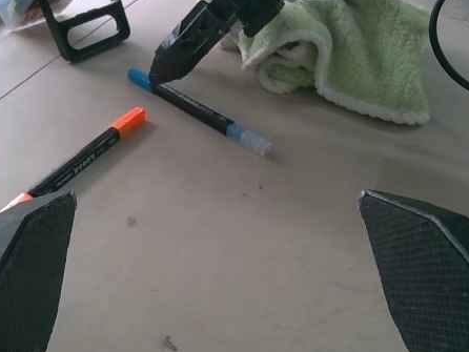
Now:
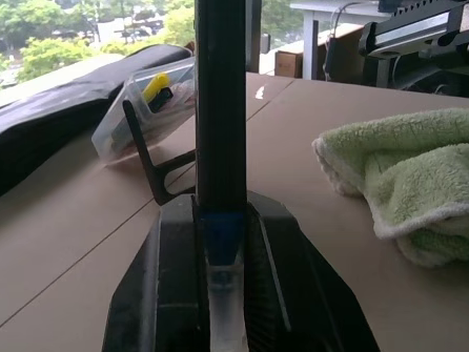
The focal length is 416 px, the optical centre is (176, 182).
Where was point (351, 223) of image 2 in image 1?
[227, 68]
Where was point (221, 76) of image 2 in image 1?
moved
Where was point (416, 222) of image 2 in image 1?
[266, 49]
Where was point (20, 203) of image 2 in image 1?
out of view
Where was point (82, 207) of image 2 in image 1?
out of view
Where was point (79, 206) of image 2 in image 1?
out of view
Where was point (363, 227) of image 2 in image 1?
[236, 71]
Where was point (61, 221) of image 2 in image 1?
out of view
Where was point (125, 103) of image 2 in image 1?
out of view
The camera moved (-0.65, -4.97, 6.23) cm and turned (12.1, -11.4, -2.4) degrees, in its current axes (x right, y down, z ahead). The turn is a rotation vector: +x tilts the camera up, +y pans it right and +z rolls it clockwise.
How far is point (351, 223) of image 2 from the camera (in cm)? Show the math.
In image 1: (227, 68)
Lens distortion: small
Corrected for the turn = (227, 68) rotated by (-12.1, 11.4, 2.4) degrees = (314, 160)
Disparity in y = 160 - 223 = -63 px
Pixels from centre = 160 - 182 = -22 px
Depth = (focal length × move down - pixels from centre × move ahead) / disparity = (416 × (-4.97) - (-22) × 6.23) / (-63) = (-2067.52 - (-137.06)) / (-63) = -1930.46 / (-63) = 30.6 cm
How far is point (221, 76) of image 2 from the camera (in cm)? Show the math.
In image 1: it moved, so can't triangulate
Depth by eye ≈ 8.8 cm
